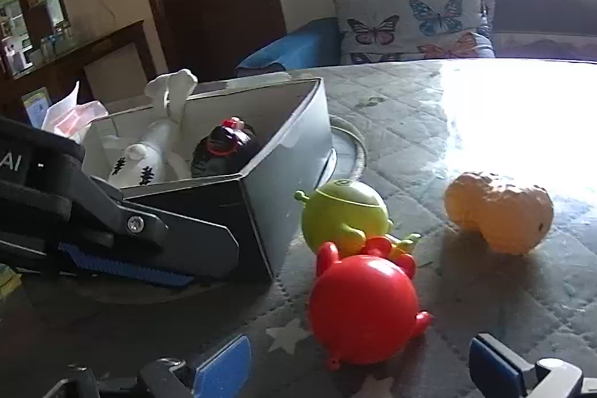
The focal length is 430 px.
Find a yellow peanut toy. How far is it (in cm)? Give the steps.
Position in the image: (500, 212)
Endpoints: (487, 245), (506, 176)
Span in the image = sqrt((506 - 487)^2 + (245 - 176)^2) = 72 px
Physical span: about 4.0 cm
Depth = focal length * physical span / span in the image = 430 * 4.0 / 72 = 23.9 cm
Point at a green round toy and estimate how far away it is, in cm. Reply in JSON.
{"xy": [344, 215], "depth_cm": 22.5}
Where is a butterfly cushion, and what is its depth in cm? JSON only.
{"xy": [410, 14], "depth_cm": 147.9}
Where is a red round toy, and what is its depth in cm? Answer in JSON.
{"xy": [361, 309], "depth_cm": 17.5}
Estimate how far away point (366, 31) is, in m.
1.56
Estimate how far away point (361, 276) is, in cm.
18.0
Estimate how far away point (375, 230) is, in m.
0.23
